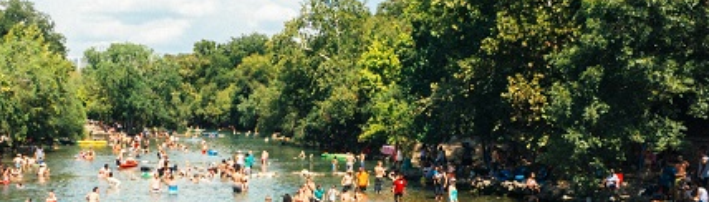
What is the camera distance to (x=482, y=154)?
55817 millimetres

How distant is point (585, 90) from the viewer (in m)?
30.0

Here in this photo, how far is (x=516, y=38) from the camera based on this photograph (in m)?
37.0

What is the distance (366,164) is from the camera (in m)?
65.6

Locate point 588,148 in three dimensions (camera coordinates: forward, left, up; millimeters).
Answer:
(29905, -7973, -1608)

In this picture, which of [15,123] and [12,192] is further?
[15,123]

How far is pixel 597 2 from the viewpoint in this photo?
101ft

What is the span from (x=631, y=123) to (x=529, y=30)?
27.1 feet

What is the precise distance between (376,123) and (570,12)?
32492mm

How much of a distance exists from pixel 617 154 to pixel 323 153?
162 ft

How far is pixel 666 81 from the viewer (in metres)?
28.0

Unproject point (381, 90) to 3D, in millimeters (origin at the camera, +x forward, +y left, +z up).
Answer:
(71695, -2238, 878)

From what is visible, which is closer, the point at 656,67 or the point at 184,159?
the point at 656,67

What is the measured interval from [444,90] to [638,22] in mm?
17885

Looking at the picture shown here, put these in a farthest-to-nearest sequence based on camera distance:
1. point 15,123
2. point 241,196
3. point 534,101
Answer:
point 15,123
point 241,196
point 534,101

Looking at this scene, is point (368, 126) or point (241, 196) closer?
point (241, 196)

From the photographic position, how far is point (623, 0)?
29670mm

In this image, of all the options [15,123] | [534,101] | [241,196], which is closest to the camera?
[534,101]

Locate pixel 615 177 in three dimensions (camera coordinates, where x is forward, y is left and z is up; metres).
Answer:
(36.46, -10.82, -3.20)

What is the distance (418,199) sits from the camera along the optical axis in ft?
138

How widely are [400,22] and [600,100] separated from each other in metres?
49.7

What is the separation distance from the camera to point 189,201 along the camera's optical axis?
141ft

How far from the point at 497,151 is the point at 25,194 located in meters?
25.9
